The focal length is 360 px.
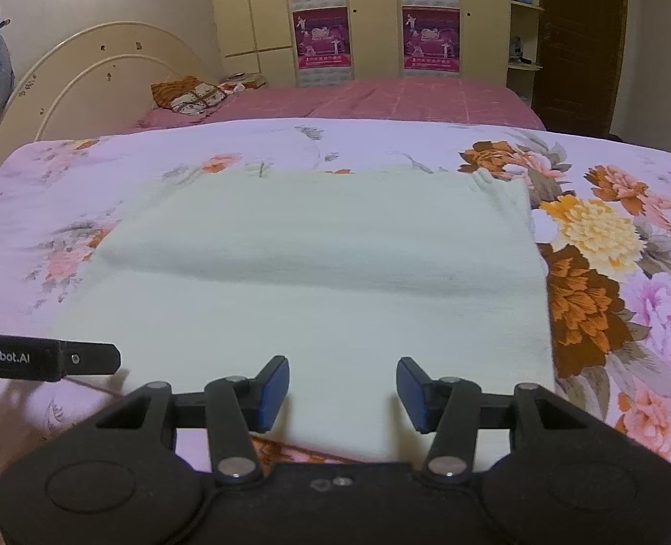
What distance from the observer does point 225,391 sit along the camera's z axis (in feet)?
0.29

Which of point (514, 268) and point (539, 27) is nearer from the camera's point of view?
point (514, 268)

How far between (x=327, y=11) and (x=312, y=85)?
1.899 feet

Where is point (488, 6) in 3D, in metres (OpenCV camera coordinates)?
(0.992, -1.782, 1.719)

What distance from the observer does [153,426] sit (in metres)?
0.07

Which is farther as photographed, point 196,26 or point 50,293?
point 196,26

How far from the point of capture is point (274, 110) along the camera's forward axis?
5.221ft

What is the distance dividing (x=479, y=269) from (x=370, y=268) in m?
0.07

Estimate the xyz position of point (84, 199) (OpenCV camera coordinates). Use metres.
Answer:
(-0.371, -0.110, 0.424)

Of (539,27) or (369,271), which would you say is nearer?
(369,271)

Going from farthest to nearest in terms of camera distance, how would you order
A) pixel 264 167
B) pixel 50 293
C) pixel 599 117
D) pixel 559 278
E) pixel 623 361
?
pixel 599 117, pixel 264 167, pixel 50 293, pixel 559 278, pixel 623 361

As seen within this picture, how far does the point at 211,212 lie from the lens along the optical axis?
32.7 cm

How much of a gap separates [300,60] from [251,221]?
245.2 cm

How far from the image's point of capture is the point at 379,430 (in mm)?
150

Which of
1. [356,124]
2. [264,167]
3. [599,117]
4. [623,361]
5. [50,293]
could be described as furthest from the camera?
[599,117]

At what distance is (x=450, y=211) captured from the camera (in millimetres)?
285

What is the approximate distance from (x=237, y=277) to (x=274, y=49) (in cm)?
257.1

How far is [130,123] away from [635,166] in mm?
1999

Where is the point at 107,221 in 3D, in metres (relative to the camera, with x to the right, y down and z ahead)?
(-0.279, -0.064, 0.370)

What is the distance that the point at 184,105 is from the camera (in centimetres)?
166.3

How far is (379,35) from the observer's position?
2030 mm

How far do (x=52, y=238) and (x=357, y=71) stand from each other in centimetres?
238.7

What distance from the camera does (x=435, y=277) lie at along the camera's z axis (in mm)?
229
